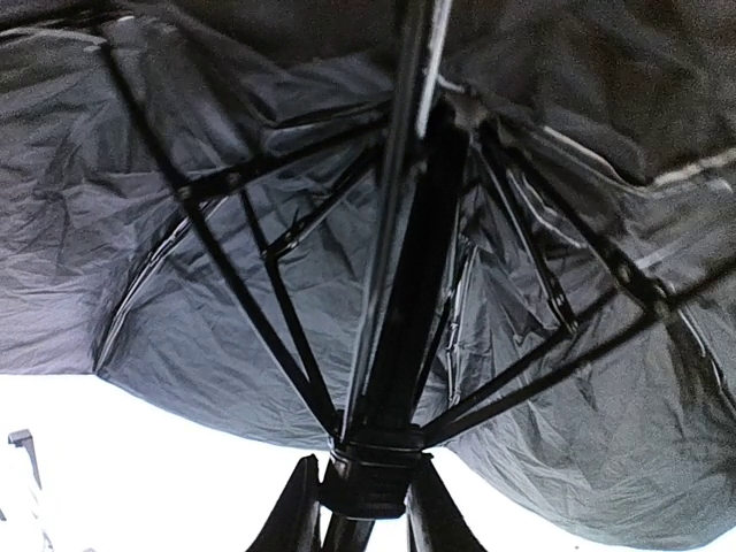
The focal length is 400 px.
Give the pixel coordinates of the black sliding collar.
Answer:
(370, 472)

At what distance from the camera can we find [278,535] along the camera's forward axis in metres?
0.060

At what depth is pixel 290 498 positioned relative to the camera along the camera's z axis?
2.85 inches
